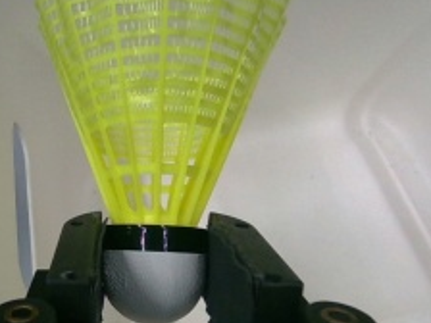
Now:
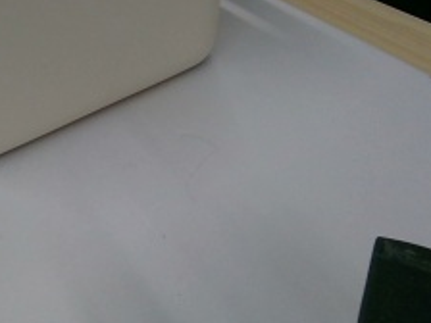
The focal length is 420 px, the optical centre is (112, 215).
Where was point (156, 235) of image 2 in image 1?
out of view
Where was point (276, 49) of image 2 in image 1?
out of view
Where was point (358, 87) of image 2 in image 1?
out of view
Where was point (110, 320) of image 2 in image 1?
out of view
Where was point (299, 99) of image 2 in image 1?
out of view
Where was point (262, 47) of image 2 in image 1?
out of view
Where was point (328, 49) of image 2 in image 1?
out of view
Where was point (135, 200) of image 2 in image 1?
out of view
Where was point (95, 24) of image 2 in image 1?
out of view
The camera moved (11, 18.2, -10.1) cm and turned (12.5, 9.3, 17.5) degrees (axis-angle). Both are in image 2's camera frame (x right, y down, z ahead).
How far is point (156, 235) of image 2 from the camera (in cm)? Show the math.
Match in image 1: out of view, so can't triangulate
Estimated depth ≈ 25.5 cm
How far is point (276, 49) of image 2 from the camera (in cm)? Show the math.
Match in image 1: out of view, so can't triangulate
Estimated depth ≈ 35.1 cm
